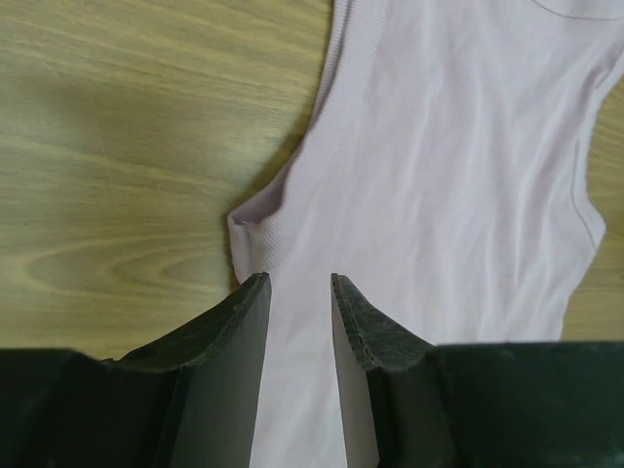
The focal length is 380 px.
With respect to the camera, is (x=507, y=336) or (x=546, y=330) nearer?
(x=507, y=336)

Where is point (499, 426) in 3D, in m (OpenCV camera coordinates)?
(0.014, 0.015, 0.030)

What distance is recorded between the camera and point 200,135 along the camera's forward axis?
7.37 inches

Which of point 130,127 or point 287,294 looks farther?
point 287,294

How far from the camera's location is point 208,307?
0.213m

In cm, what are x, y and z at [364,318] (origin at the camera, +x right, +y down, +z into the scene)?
(1.2, 2.0, 9.5)

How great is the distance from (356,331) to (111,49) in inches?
6.26

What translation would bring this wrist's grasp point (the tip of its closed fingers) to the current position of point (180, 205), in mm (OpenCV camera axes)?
(-62, -33, 42)

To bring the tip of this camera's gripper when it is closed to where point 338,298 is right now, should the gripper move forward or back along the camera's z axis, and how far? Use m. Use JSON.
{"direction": "back", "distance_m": 0.038}

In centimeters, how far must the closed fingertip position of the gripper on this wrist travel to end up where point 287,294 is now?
8.8

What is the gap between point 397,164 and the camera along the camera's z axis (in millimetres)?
247

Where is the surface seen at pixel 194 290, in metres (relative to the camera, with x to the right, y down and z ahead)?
(-0.065, 0.027, 0.207)

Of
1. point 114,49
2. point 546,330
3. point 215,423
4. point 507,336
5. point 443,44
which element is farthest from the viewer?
point 546,330

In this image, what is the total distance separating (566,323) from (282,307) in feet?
1.135

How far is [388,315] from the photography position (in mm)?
281

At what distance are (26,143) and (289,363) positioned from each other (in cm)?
18.4

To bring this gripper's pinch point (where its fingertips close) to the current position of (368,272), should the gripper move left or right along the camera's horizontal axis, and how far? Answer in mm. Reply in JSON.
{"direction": "right", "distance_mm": 42}

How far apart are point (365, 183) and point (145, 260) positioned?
5.30 inches

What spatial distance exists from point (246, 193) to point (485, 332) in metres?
0.259

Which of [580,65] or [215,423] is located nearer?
[215,423]

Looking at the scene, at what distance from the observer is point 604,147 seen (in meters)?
0.354

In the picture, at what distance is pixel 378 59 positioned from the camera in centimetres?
22.1

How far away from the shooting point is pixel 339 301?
0.109 m

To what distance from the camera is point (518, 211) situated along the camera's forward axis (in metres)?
0.319

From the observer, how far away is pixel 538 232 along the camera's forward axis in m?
0.341

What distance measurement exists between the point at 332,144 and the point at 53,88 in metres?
0.136

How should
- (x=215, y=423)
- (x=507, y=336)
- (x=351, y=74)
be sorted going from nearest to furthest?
(x=215, y=423)
(x=351, y=74)
(x=507, y=336)
